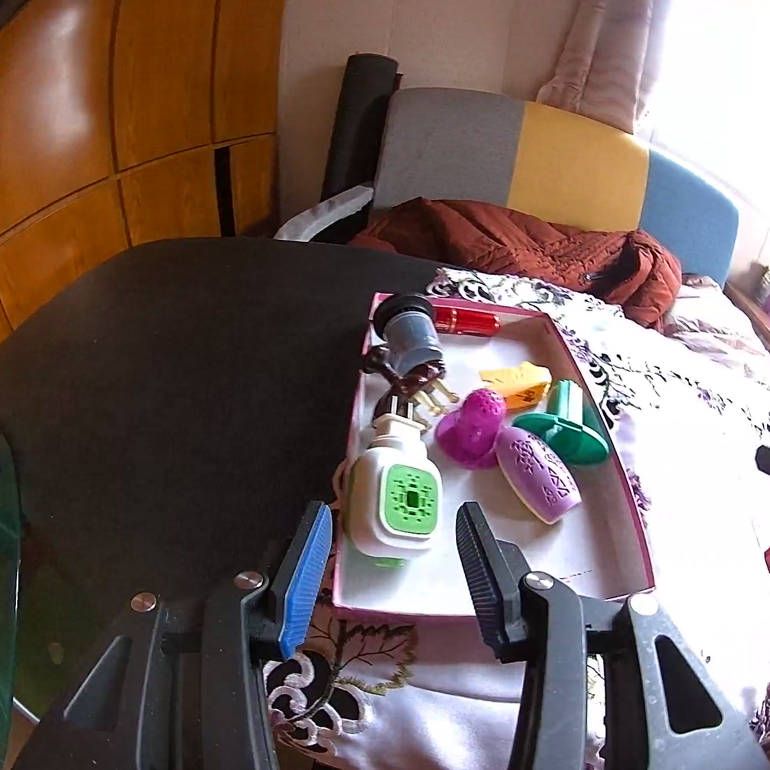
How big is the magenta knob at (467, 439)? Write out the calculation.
True size ≈ 5.5 cm
Edge pixels: (462, 468), (476, 390)
Apparent size = √((476 - 462)² + (468 - 390)²) = 79 px
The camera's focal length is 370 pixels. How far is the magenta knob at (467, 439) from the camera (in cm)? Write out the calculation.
Distance = focal length × true size / apparent size = 370 × 5.5 / 79 = 25.8 cm
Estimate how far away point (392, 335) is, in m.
0.29
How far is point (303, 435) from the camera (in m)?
0.26
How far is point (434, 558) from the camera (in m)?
0.20
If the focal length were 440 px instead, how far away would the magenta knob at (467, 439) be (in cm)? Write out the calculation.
Distance = focal length × true size / apparent size = 440 × 5.5 / 79 = 30.6 cm
